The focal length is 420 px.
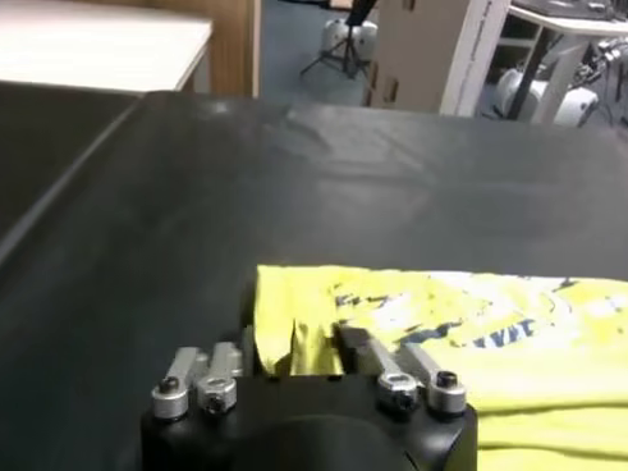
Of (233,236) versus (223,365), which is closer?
(223,365)

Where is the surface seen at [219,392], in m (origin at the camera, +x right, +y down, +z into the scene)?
(-0.034, 0.056, 0.149)

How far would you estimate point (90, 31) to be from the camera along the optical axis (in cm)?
82.4

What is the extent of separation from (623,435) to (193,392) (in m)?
0.25

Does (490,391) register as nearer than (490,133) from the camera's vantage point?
Yes

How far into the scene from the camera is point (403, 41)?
1471 mm

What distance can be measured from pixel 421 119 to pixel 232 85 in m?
0.66

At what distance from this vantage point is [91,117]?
488mm

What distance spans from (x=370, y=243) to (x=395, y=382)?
7.90 inches

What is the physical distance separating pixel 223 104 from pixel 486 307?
424 millimetres

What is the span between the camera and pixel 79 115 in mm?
488

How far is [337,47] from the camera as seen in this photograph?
3527 mm

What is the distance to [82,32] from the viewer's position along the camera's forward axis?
2.653 ft

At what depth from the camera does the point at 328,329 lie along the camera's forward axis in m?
0.27

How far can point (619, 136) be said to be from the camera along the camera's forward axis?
61.5 cm

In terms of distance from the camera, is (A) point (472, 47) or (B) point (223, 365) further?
(A) point (472, 47)

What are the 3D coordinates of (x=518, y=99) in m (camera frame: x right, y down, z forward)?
(1.101, -0.736, 2.362)
